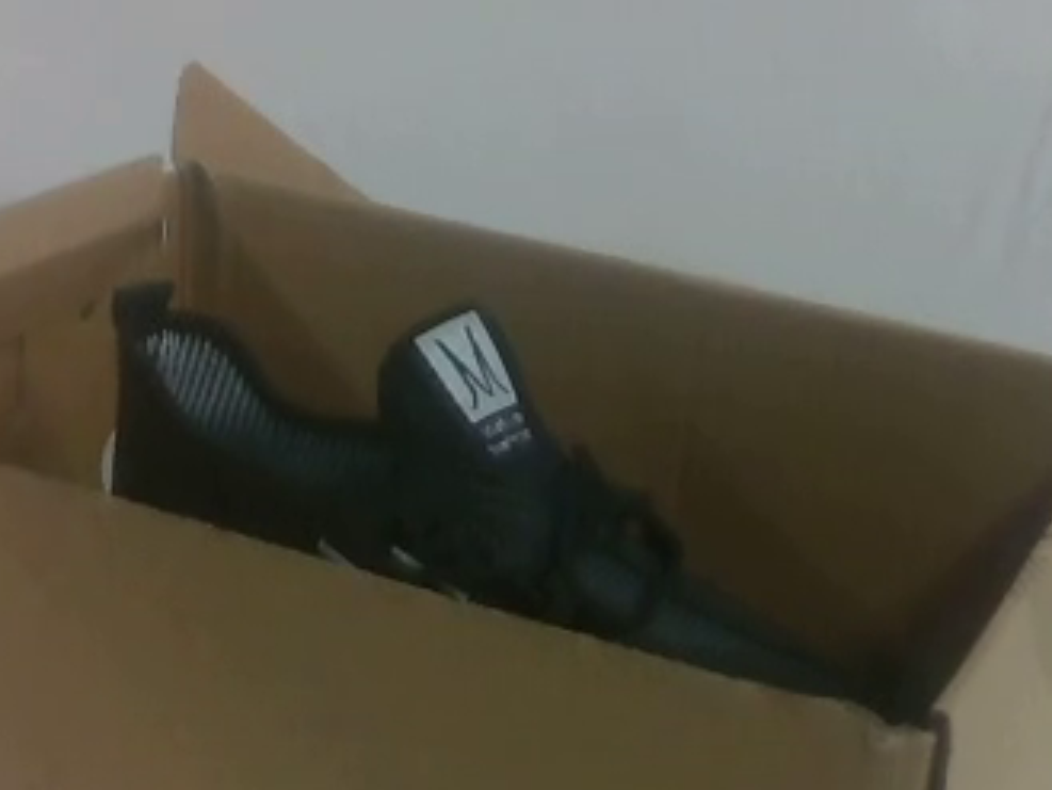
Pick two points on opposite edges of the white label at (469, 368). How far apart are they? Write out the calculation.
Real size: about 2.7 cm
Opposite edges: (445, 324), (494, 414)
Size in the image = sqrt((494 - 445)^2 + (414 - 324)^2) = 102 px
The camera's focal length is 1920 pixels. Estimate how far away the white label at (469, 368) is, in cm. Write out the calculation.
Distance = focal length * real size / size in the image = 1920 * 2.7 / 102 = 50.8 cm
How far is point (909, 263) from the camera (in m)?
0.75
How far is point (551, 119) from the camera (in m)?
0.79
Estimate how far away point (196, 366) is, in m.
0.53
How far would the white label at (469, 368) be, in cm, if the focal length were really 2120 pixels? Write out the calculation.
Distance = focal length * real size / size in the image = 2120 * 2.7 / 102 = 56.1 cm
